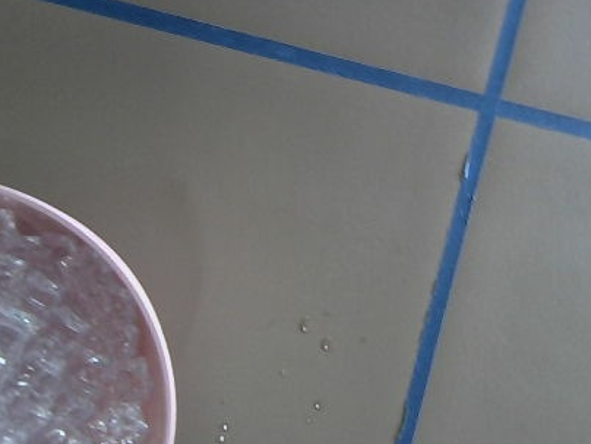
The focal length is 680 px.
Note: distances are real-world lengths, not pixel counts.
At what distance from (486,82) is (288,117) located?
11.5 cm

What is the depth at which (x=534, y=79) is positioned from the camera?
0.380 meters

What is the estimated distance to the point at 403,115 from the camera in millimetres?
379

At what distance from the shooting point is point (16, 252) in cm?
33.8

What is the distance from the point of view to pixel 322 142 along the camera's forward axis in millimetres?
378

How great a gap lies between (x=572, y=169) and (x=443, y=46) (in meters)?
0.105

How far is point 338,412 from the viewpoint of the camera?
39.5cm

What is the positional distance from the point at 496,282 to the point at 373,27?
16.3 centimetres

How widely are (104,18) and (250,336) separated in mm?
191

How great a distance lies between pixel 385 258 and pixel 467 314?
2.34 inches

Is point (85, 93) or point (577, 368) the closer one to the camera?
point (85, 93)

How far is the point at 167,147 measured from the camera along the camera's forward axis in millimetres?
374

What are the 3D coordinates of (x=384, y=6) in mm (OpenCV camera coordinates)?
(49, -120, 372)

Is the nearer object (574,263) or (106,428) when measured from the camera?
(106,428)

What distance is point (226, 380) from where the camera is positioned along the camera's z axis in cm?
39.0

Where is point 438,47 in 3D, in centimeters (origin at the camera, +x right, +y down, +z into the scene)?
(8.1, -9.9, 37.6)

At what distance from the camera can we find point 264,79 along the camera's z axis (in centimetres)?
37.3

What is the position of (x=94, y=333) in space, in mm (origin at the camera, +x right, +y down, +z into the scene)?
(-99, 55, 344)

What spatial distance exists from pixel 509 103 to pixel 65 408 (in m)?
0.287

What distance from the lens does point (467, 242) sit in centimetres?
38.8

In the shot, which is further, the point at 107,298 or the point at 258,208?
the point at 258,208

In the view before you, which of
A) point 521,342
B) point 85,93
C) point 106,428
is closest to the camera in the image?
point 106,428

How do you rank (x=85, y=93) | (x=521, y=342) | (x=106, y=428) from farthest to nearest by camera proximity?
1. (x=521, y=342)
2. (x=85, y=93)
3. (x=106, y=428)
